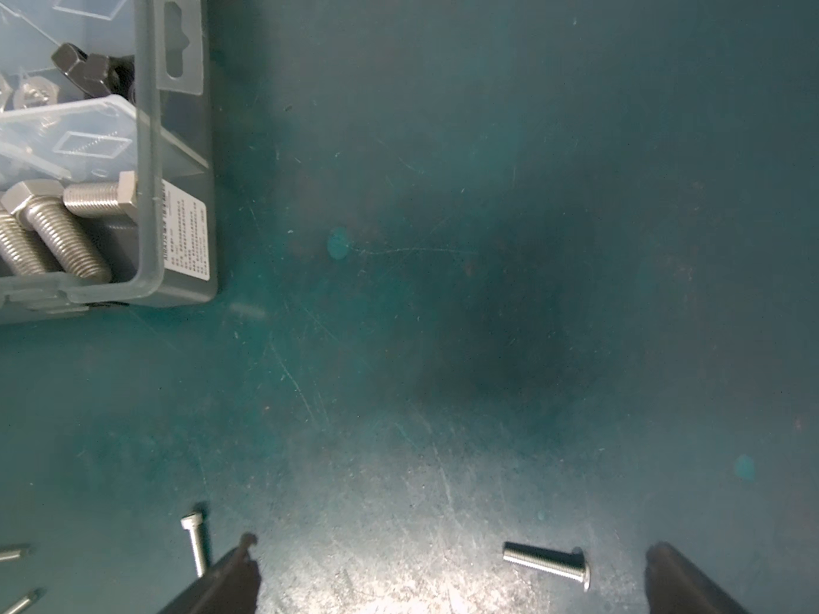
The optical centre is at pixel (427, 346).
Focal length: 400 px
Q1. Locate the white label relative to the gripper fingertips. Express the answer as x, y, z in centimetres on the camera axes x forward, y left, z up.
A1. (8.2, 11.6, 10.4)

